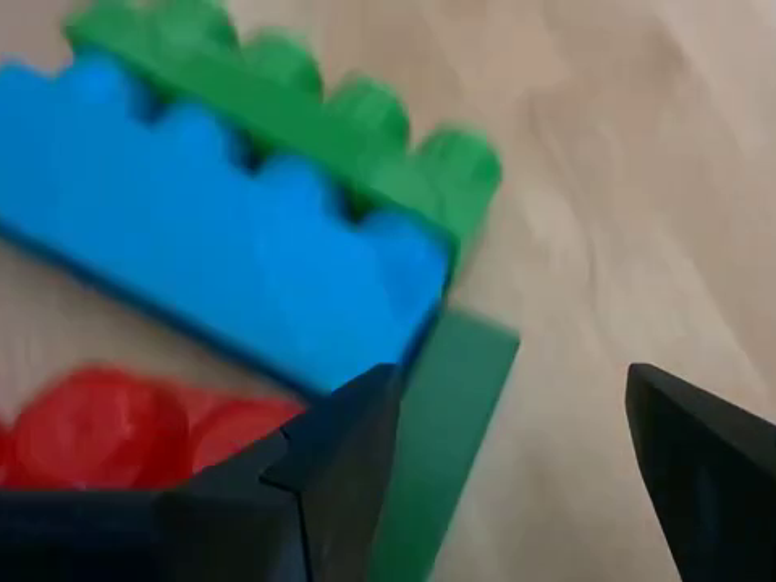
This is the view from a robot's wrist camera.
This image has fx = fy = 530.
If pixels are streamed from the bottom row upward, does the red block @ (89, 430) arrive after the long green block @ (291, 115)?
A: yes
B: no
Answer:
B: no
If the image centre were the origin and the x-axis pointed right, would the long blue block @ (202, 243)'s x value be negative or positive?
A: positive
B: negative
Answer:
B: negative
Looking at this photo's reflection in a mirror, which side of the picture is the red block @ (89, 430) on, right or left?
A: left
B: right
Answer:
B: right
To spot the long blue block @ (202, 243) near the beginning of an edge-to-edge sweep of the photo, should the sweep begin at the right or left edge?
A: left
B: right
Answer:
A: left
